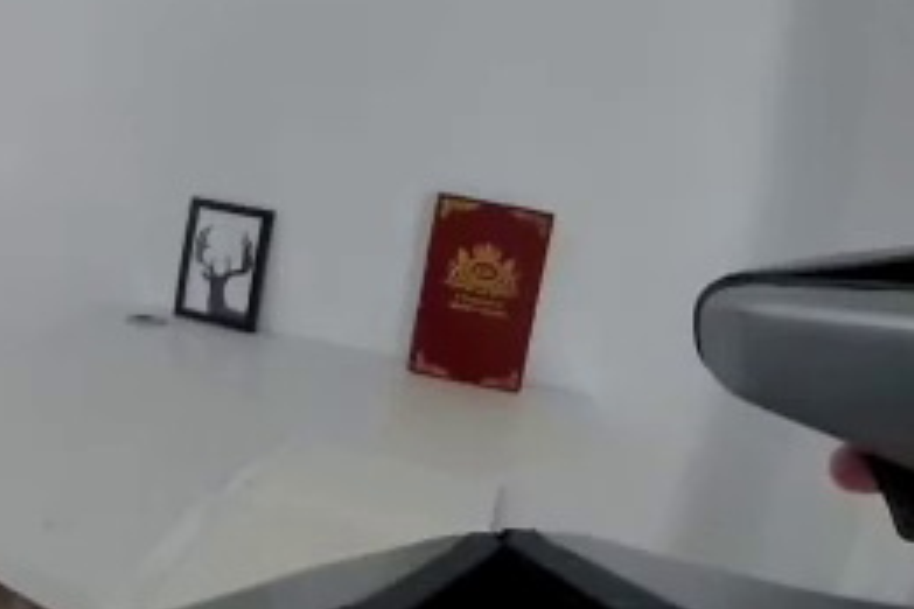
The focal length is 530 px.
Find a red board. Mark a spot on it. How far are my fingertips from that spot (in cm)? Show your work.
Where the fingertips would meet: pixel (524, 504), depth ≈ 11.0 cm
Red board: pixel (481, 292), depth ≈ 76.0 cm
Forward = object depth - fingertip depth = 76.0 - 11.0 = 65.0 cm
Right of the fingertips ≈ -1.7 cm
Down from the fingertips ≈ -0.9 cm
Total distance = √(forward² + right² + down²) = √(65.0² + (-1.7)² + (-0.9)²) = 65.0 cm
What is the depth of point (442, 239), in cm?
76.0
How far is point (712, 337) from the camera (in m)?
0.111
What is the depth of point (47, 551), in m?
0.262
